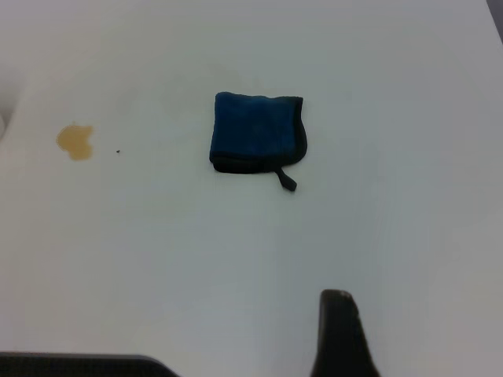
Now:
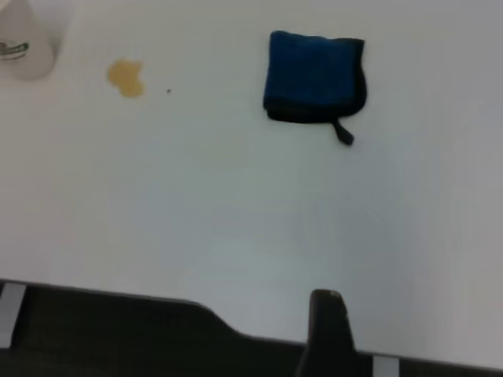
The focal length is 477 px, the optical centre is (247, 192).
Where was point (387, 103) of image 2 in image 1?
[326, 152]
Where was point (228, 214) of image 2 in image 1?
[179, 264]
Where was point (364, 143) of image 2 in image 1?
[306, 188]
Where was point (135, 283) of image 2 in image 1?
[84, 342]
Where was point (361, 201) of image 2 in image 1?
[308, 243]
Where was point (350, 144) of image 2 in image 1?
[293, 189]
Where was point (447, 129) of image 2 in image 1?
[382, 173]
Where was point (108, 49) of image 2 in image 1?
[58, 117]
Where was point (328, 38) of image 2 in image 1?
[269, 97]
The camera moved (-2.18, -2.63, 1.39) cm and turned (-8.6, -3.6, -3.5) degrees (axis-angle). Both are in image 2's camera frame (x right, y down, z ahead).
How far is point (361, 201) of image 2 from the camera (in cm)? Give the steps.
In image 1: (308, 243)
Lens distortion: small
Corrected for the turn = (308, 243) rotated by (8.6, 3.6, 3.5) degrees = (337, 176)
Parallax in y = 176 − 201 = -25 px
Pixels from centre = 176 − 192 = -16 px
Depth = (focal length × move down − pixels from centre × move ahead) ÷ parallax = (477 × (-2.63) − (-16) × 1.39) ÷ (-25) = (-1254.51 − (-22.24)) ÷ (-25) = -1232.27 ÷ (-25) = 49.3 cm
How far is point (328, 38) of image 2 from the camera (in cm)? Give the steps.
In image 1: (269, 97)
Lens distortion: small
Corrected for the turn = (269, 97) rotated by (8.6, 3.6, 3.5) degrees = (309, 22)
Parallax in x = 309 − 328 = -19 px
Pixels from centre = 309 − 247 = 62 px
Depth = (focal length × move right − pixels from centre × move ahead) ÷ parallax = (477 × (-2.18) − 62 × 1.39) ÷ (-19) = (-1039.86 − 86.18) ÷ (-19) = -1126.04 ÷ (-19) = 59.3 cm
